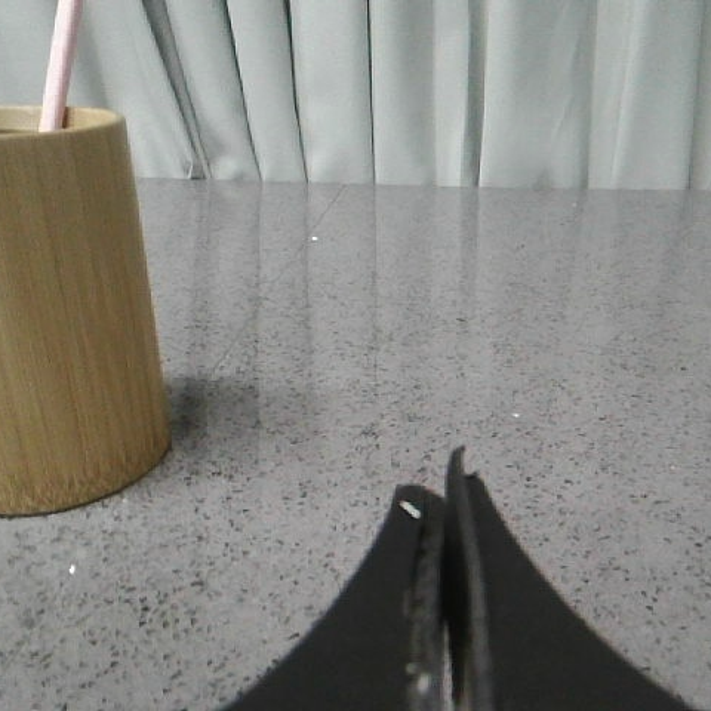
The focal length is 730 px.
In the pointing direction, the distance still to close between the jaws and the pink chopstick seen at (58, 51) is 19.3 cm.
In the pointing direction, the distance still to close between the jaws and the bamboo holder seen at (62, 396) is 12.7 cm.
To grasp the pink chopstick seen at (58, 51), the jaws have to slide left.
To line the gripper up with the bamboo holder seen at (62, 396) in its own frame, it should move 12.7 cm to the left and 3.4 cm down.
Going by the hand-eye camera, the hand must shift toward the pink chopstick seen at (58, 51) up.
